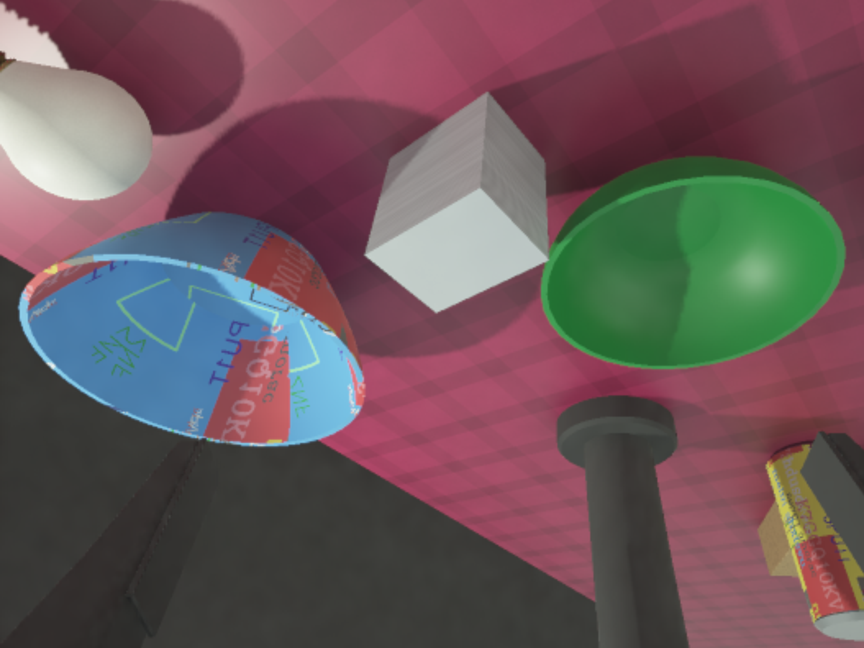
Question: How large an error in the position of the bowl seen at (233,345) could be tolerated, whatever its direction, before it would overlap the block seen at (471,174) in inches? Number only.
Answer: 2

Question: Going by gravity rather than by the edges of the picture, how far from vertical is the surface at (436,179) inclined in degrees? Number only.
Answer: 0

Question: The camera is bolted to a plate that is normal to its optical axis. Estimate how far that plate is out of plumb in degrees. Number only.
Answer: 37

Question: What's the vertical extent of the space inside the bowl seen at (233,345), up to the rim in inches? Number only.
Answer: 3

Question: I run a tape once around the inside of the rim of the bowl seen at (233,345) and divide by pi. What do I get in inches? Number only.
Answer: 7

